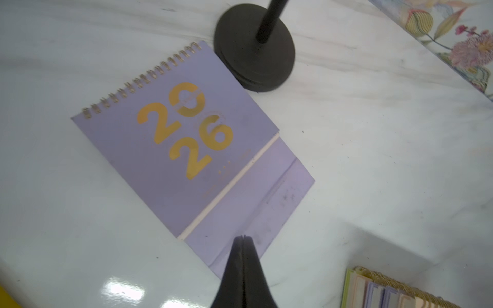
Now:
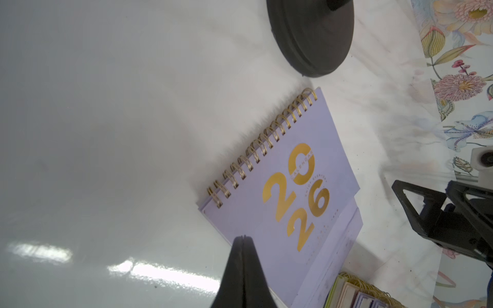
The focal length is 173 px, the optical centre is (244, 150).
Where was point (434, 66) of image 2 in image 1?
[435, 41]
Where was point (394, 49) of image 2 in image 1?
[362, 45]
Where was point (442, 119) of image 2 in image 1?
[483, 89]
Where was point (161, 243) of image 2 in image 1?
[158, 224]
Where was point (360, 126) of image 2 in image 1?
[337, 118]
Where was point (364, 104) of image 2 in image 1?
[337, 98]
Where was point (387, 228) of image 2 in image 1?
[422, 219]
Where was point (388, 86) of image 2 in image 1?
[365, 76]
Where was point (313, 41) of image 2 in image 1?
[253, 67]
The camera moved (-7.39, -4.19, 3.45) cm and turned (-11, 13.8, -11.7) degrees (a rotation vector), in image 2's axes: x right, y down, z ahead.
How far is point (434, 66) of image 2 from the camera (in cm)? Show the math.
In image 1: (435, 41)
Lens distortion: small, but non-square pixels can throw off triangulation
Depth ≈ 41.3 cm
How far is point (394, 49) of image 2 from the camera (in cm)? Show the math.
In image 1: (362, 45)
Lens distortion: small, but non-square pixels can throw off triangulation
Depth ≈ 28.2 cm
